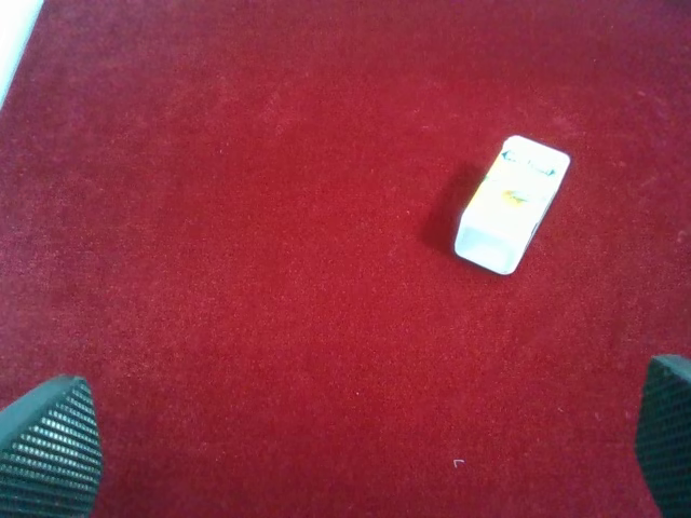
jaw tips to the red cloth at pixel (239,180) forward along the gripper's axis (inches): 13.7
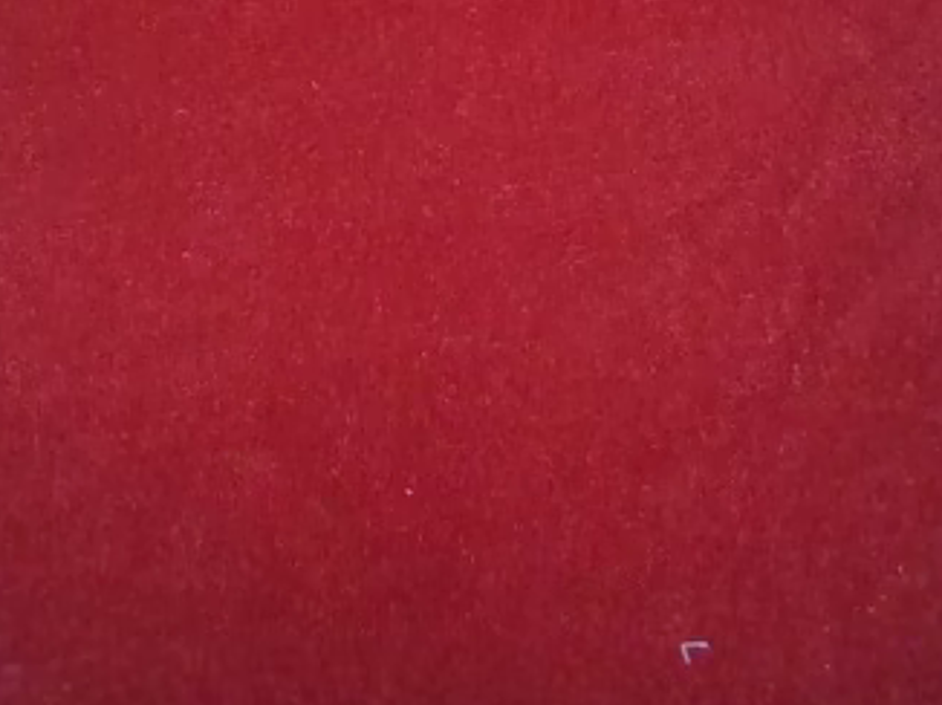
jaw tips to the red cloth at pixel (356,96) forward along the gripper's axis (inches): 11.8
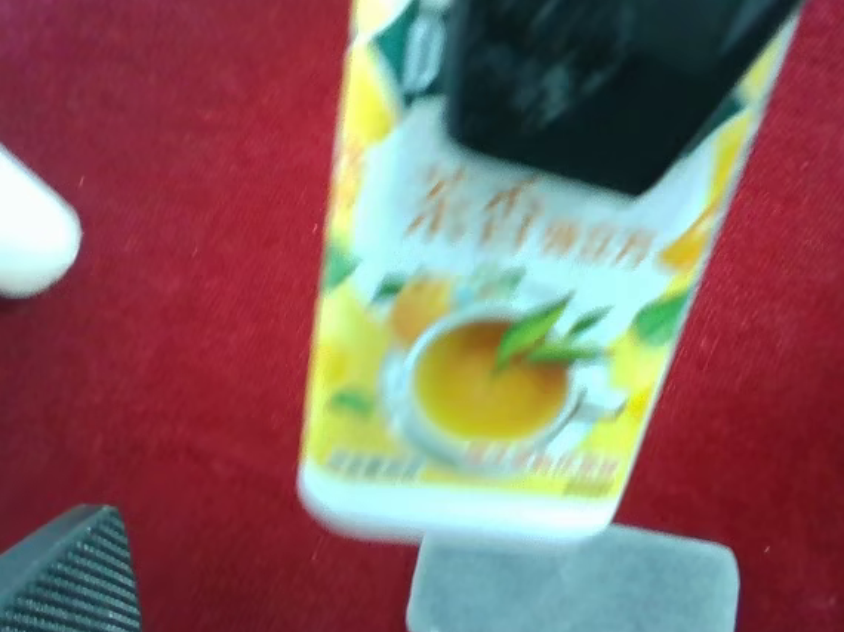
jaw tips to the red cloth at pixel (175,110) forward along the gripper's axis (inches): 13.5
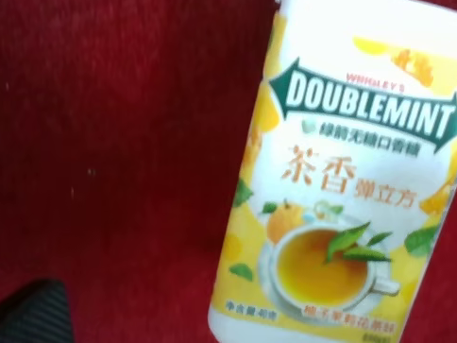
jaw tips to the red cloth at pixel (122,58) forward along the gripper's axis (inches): 1.7
